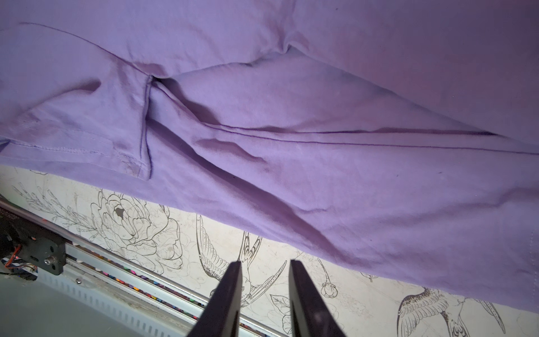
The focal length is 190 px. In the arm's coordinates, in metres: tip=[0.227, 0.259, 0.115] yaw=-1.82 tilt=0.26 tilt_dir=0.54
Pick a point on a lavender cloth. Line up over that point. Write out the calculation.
Lavender cloth: pixel (315, 124)
Where the gripper would land: (285, 189)
Gap right in the picture ≈ 0.025 m
Gap up in the picture ≈ 0.061 m
Picture right, in the arm's axes = (cos(yaw), sin(yaw)) = (cos(-1.82), sin(-1.82)) = (-0.247, -0.969)
Picture up, in the arm's axes = (-sin(yaw), cos(yaw)) = (0.969, -0.247)
Move = gap right × picture right + gap up × picture up = 0.025 × (-0.247, -0.969) + 0.061 × (0.969, -0.247) = (0.053, -0.039) m
Target = tip + move = (0.227, 0.259) + (0.053, -0.039) = (0.280, 0.220) m
Length of the move = √(0.053² + (-0.039)²) = 0.066 m
Lined up before moving (within 0.02 m)? 0.066 ≥ 0.02, so no
